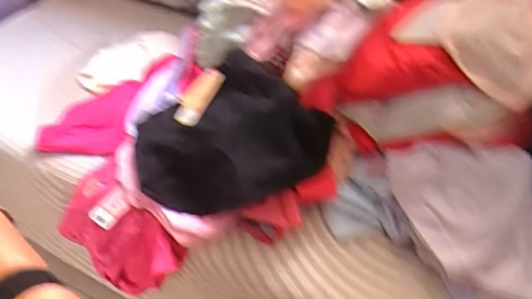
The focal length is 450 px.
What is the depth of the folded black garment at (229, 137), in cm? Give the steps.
Edge pixels: (158, 203), (296, 93)
Physical span ≈ 24.5 cm
Span in the image = √((296 − 158)² + (203 − 93)²) = 176 px
Distance = focal length × physical span / span in the image = 450 × 24.5 / 176 = 62.6 cm
